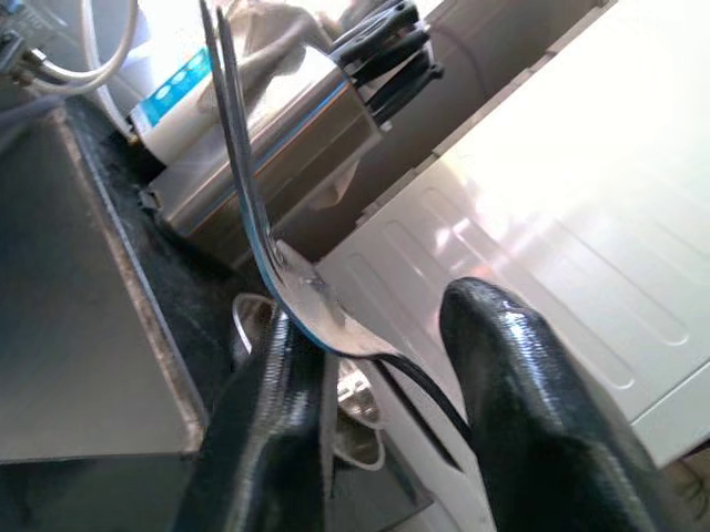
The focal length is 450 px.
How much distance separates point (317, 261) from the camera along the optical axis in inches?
31.34

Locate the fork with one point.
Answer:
(251, 188)

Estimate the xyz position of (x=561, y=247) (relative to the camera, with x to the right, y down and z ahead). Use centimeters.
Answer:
(29.7, -2.2, 63.2)

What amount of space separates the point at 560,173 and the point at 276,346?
699 millimetres

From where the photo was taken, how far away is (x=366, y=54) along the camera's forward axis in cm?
46.0

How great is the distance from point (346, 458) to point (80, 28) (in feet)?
1.609

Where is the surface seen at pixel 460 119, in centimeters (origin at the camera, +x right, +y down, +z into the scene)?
(20.0, -27.3, 83.5)

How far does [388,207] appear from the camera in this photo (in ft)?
2.488

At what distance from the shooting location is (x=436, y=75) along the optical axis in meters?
0.488

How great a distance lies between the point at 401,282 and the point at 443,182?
187 mm

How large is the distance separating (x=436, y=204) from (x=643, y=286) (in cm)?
31.8

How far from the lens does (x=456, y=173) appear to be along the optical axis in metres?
0.736

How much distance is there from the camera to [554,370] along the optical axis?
0.062m

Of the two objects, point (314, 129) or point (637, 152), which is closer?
point (314, 129)

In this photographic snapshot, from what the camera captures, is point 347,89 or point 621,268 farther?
point 621,268

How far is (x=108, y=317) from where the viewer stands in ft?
1.065

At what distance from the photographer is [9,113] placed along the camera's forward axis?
0.446 metres
